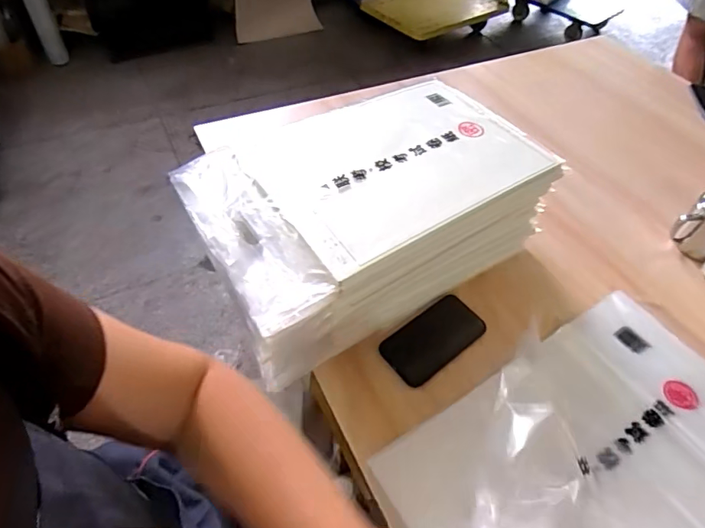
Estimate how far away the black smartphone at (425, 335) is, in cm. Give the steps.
Opposite edges: (393, 371), (470, 308)
Physical span across the line of sight ≈ 14.0 cm
Apparent span = √((470 - 393)² + (371 - 308)²) = 99 px
Focal length ≈ 480 px
Depth = focal length × physical span / apparent span = 480 × 14.0 / 99 = 67.9 cm
